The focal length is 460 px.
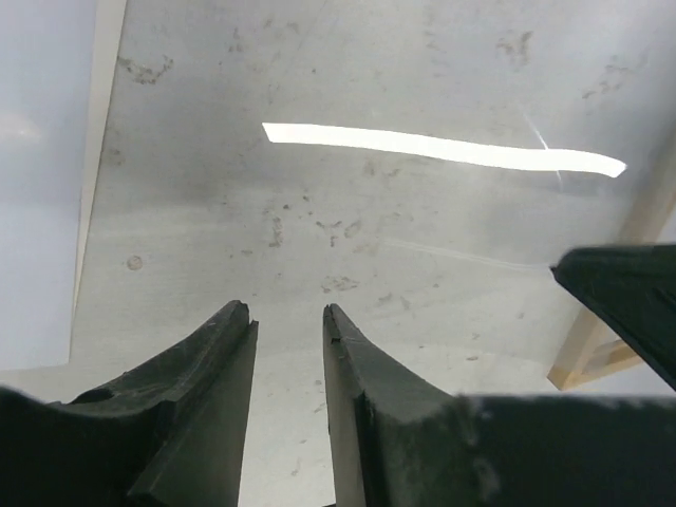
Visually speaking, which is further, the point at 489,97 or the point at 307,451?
the point at 307,451

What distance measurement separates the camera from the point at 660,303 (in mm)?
186

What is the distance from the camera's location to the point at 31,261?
163 mm

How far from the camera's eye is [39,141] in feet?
0.471

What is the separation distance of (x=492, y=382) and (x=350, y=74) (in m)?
0.279

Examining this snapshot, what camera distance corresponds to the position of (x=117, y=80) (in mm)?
145

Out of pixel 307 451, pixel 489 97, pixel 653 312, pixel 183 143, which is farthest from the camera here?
pixel 307 451

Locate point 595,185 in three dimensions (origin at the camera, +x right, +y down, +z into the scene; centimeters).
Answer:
(15.1, -4.0, 28.1)

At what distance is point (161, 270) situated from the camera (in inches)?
7.47

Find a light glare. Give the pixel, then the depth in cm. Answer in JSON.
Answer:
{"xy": [447, 148], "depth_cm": 21.9}

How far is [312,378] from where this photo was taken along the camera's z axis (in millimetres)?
272

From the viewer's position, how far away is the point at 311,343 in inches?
10.00

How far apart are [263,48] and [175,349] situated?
11.2 cm

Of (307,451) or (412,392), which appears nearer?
(412,392)

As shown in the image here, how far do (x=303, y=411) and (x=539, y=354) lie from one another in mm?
199

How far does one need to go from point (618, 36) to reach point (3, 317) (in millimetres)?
299

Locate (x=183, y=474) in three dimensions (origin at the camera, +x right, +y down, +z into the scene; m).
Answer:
(-0.022, 0.032, 0.064)

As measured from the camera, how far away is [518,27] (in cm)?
19.9
